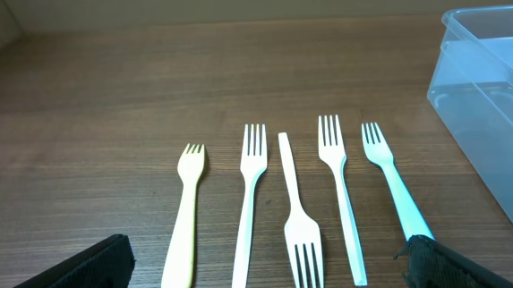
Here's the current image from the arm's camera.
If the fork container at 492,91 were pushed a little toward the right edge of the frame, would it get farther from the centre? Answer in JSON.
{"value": "yes"}
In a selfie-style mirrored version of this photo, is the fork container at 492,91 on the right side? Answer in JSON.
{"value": "no"}
